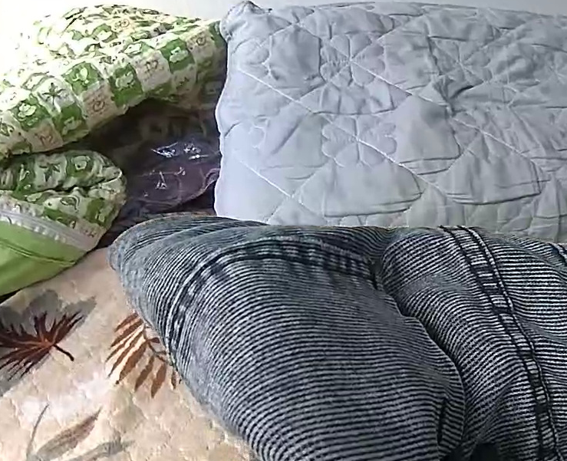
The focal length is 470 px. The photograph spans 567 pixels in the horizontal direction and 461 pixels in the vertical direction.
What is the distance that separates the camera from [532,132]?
0.464 metres

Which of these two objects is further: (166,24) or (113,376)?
(166,24)

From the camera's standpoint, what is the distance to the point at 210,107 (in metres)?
0.680

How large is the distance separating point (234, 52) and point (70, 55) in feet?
0.757

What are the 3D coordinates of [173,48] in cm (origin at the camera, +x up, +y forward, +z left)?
(23.5, 56.6, 15.1)

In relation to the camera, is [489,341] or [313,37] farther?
[313,37]

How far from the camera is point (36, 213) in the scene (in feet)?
1.555

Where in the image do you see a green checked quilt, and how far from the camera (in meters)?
(90,107), 0.524 meters

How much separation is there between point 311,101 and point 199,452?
0.374 m

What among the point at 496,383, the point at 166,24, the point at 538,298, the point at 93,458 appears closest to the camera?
the point at 496,383

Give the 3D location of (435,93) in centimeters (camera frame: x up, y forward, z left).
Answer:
(15.8, 49.5, -15.9)

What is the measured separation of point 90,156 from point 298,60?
27.3 centimetres

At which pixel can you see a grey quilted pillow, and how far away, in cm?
[451, 130], 46.9 cm

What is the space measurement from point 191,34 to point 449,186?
39.0cm

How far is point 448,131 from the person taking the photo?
0.467 m

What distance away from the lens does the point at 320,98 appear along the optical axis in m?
0.518

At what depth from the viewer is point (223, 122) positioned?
1.803 ft

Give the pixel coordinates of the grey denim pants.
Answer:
[382, 360]

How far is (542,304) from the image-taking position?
0.136 metres

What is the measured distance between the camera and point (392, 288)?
0.462 feet
